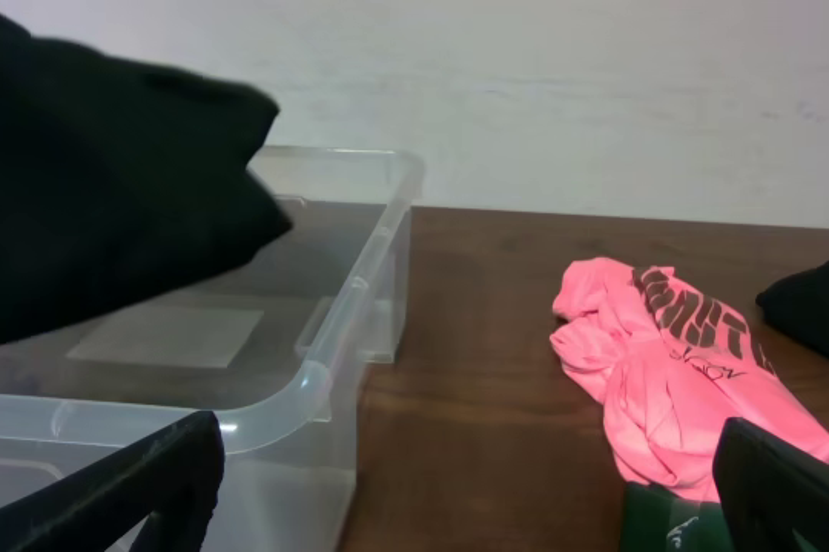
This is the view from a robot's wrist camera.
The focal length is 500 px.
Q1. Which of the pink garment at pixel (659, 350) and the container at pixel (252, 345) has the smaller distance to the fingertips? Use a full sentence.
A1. The fingertips lie closer to one of the pink garment at pixel (659, 350) and the container at pixel (252, 345): the pink garment.

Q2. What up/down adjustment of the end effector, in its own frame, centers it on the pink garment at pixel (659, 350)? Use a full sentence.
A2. For the arm to point straight at the pink garment at pixel (659, 350), its up/down shift in the gripper's own frame is 10.8 cm down.

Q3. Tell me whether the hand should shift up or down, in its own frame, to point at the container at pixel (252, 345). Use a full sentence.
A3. In the end effector's frame, the vertical direction toward the container at pixel (252, 345) is down.

